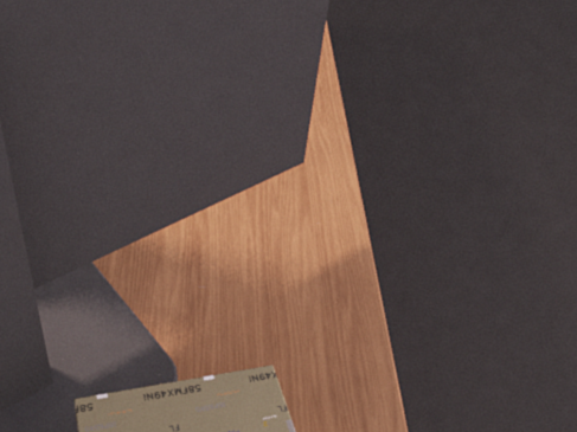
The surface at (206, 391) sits 1.5 feet from the camera.
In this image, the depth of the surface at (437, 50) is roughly 8.6 feet.
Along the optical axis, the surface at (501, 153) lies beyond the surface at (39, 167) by 5.9 feet.
